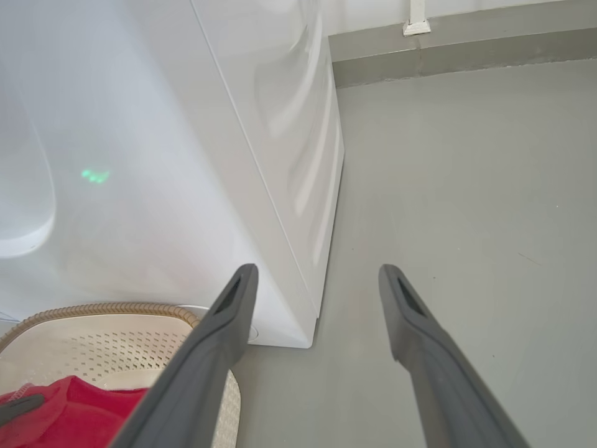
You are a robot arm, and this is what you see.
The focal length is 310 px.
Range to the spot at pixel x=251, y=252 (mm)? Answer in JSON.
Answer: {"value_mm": 225}
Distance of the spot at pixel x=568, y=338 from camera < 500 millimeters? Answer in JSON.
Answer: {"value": true}
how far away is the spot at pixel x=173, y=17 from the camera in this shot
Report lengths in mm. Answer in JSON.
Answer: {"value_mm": 141}
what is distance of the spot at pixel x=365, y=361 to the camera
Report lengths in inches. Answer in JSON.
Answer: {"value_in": 14.4}
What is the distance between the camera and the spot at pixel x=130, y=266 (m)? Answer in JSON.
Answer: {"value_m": 0.276}
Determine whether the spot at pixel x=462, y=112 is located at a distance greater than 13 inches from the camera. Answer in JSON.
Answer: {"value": true}
